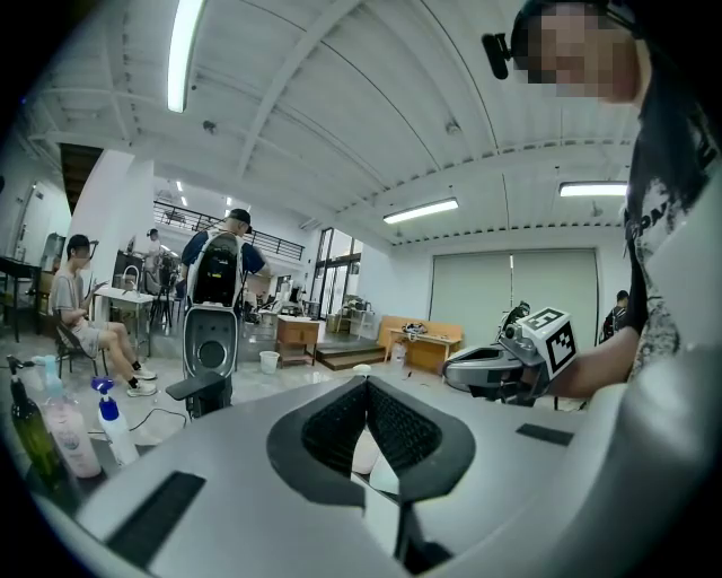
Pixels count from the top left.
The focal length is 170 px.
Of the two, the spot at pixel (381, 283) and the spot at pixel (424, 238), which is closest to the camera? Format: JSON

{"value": "spot at pixel (424, 238)"}

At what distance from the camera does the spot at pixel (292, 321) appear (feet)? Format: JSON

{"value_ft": 8.0}

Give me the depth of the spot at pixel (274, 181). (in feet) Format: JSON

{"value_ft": 7.5}

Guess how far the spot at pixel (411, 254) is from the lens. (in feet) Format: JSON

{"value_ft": 13.8}

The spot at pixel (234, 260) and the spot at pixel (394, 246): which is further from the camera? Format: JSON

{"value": "spot at pixel (394, 246)"}

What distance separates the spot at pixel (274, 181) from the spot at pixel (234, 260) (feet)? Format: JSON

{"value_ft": 7.1}

